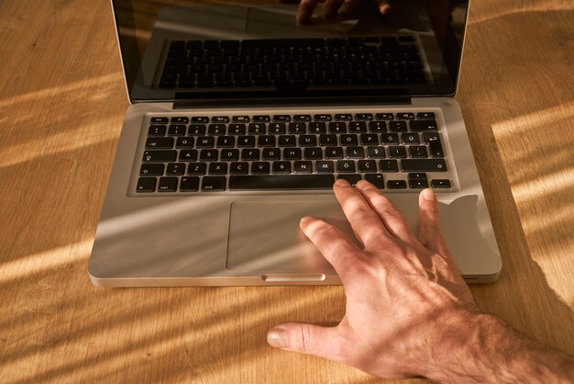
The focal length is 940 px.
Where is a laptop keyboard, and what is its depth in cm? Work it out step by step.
Position in the image: (292, 152)
Edge pixels: (140, 152), (443, 150)
Apparent size = √((443 - 140)² + (152 - 150)²) = 303 px
Actual size ≈ 27.4 cm
Distance = focal length · actual size / apparent size = 940 · 27.4 / 303 = 85.0 cm
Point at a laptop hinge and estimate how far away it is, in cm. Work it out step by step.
Position in the image: (291, 98)
Edge pixels: (173, 102), (410, 96)
Apparent size = √((410 - 173)² + (102 - 96)²) = 237 px
Actual size ≈ 22.4 cm
Distance = focal length · actual size / apparent size = 940 · 22.4 / 237 = 88.8 cm
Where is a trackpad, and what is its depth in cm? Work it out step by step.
Position in the image: (279, 236)
Edge pixels: (229, 241), (351, 229)
Apparent size = √((351 - 229)² + (241 - 229)²) = 123 px
Actual size ≈ 10.3 cm
Distance = focal length · actual size / apparent size = 940 · 10.3 / 123 = 78.7 cm
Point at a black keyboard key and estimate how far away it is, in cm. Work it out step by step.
Position in the image: (281, 182)
Edge pixels: (229, 183), (334, 181)
Apparent size = √((334 - 229)² + (183 - 181)²) = 105 px
Actual size ≈ 9.2 cm
Distance = focal length · actual size / apparent size = 940 · 9.2 / 105 = 82.4 cm
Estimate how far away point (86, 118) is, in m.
0.919
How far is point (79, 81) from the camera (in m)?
0.962
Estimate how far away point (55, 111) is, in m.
0.927
